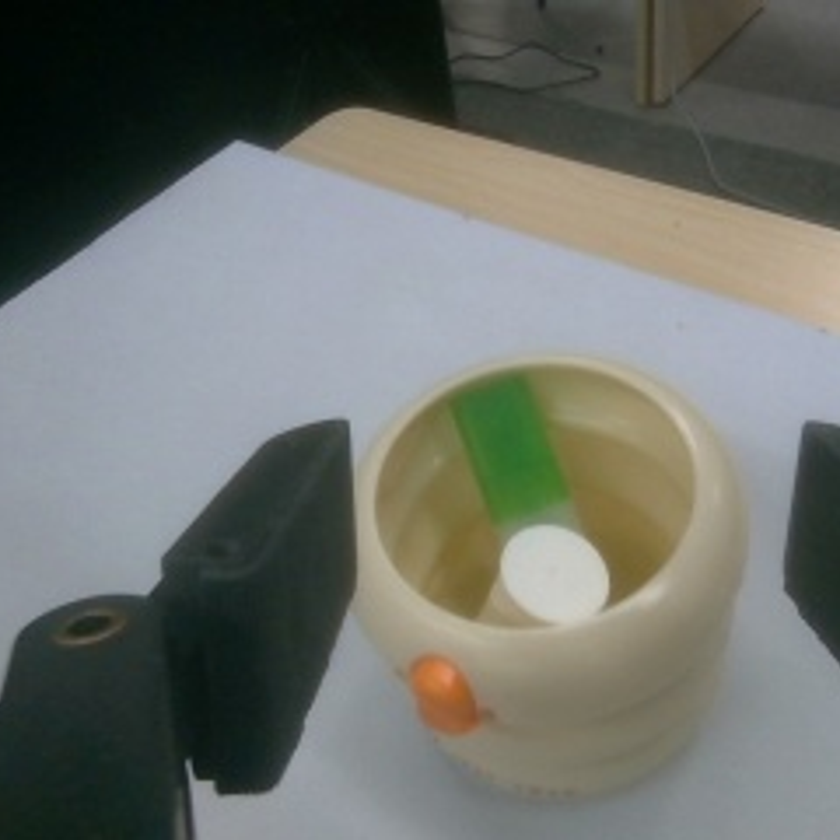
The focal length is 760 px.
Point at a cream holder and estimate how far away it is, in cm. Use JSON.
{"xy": [561, 708], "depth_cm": 16.8}
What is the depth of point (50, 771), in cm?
4.9
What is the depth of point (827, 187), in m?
1.521
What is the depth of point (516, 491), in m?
0.198
